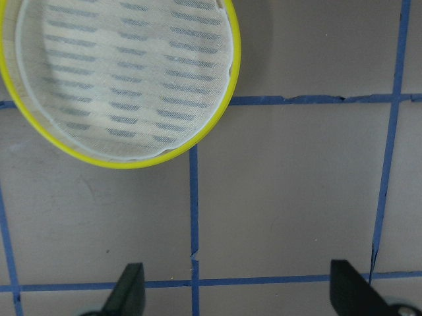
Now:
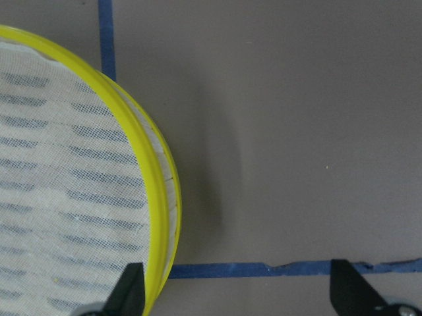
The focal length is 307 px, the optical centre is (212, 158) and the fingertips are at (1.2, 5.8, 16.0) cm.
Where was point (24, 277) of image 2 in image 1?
[141, 96]
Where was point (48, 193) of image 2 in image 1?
[157, 42]
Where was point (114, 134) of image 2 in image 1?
[200, 3]
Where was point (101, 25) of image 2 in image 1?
out of view
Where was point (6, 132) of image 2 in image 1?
out of view
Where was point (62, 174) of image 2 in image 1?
[166, 29]
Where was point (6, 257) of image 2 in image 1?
[130, 83]
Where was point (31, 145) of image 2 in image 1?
[146, 8]
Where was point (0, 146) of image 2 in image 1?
[125, 9]
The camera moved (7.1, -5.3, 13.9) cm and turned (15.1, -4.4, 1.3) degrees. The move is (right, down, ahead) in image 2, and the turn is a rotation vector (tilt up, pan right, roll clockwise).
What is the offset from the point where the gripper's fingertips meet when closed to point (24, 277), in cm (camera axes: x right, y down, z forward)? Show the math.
In image 1: (141, 96)
Lens distortion: small
Corrected for the turn = (141, 96) rotated by (-15.1, 4.4, -1.3) degrees = (166, 179)
Parallax in x = 166 - 24 = 142 px
Pixels from centre = 166 - 212 = -46 px
Depth = (focal length · move right - pixels from centre · move ahead) / parallax = (307 · 7.1 - (-46) · 13.9) / 142 = (2179.7 - (-639.4)) / 142 = 2819.1 / 142 = 19.9 cm
Right of the camera = (x - centre x) · depth / focal length = (24 - 212) · 19.9 / 307 = -12.2 cm
Down from the camera = (y - centre y) · depth / focal length = (277 - 158) · 19.9 / 307 = 7.7 cm
Offset = (right, down, depth) - fingertips = (-12.2, 7.7, 19.9) - (1.2, 5.8, 16.0) = (-13.4, 1.9, 3.9) cm
Between the fingers? no
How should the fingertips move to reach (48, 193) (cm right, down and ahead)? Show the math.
In image 1: (157, 42)
Lens distortion: small
Corrected for the turn = (157, 42) rotated by (-15.1, 4.4, -1.3) degrees = (182, 130)
Parallax in x = 182 - 48 = 134 px
Pixels from centre = 182 - 212 = -30 px
Depth = (focal length · move right - pixels from centre · move ahead) / parallax = (307 · 7.1 - (-30) · 13.9) / 134 = (2179.7 - (-417)) / 134 = 2596.7 / 134 = 19.4 cm
Right of the camera = (x - centre x) · depth / focal length = (48 - 212) · 19.4 / 307 = -10.4 cm
Down from the camera = (y - centre y) · depth / focal length = (193 - 158) · 19.4 / 307 = 2.2 cm
Offset = (right, down, depth) - fingertips = (-10.4, 2.2, 19.4) - (1.2, 5.8, 16.0) = (-11.6, -3.6, 3.4) cm
Between the fingers? no
